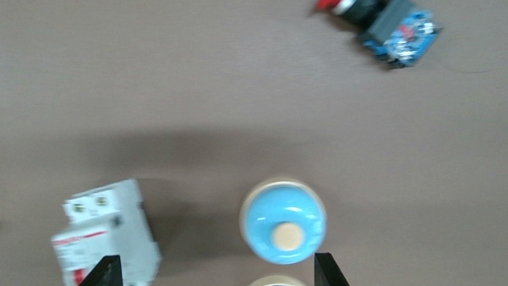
Prompt: How far do the fingertips need to slide left or right to match up with the white circuit breaker? Don't use digits.
Response: left by eight centimetres

Prompt: How far is it, along the gripper's heading, from the fingertips to the white circuit breaker? Don't use digits.
Response: six centimetres

